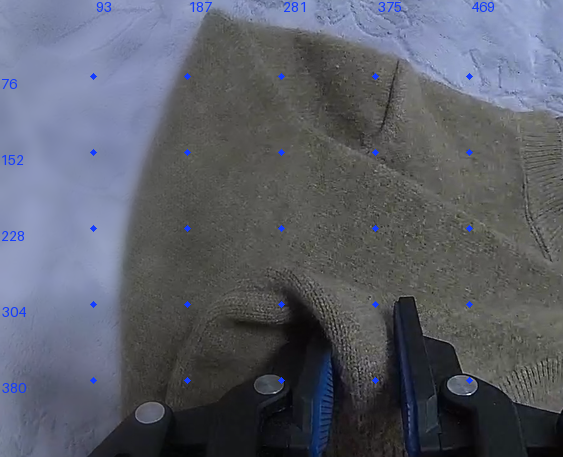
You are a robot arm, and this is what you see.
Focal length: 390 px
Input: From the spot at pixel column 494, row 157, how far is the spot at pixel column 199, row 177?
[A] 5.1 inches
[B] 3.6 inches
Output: A
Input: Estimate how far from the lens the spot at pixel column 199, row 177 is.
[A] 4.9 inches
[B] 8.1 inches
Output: A
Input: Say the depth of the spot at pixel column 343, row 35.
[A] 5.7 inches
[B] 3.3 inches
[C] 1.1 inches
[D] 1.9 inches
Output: A
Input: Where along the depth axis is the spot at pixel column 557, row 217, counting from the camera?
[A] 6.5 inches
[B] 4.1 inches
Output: A
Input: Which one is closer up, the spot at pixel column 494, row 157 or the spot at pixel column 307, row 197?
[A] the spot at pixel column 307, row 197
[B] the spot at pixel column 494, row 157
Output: A
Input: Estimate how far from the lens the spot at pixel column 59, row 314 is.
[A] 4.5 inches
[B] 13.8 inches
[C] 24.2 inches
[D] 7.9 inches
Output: A
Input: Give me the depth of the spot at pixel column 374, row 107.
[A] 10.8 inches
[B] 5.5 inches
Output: B
